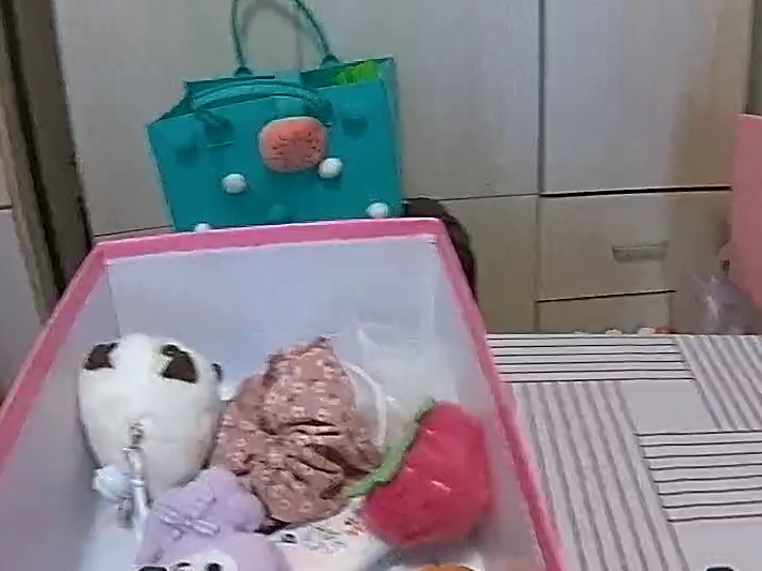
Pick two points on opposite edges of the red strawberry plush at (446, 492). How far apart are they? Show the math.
Actual span ≈ 4.9 cm
Endpoints: (390, 450), (480, 518)
Apparent span = √((480 - 390)² + (518 - 450)²) = 113 px
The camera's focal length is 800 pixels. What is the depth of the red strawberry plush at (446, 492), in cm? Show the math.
Depth = focal length × actual span / apparent span = 800 × 4.9 / 113 = 34.7 cm
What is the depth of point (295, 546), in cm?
35.7
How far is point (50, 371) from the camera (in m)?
0.349
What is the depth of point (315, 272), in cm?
46.1
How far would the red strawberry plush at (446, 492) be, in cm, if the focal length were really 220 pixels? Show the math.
Depth = focal length × actual span / apparent span = 220 × 4.9 / 113 = 9.5 cm
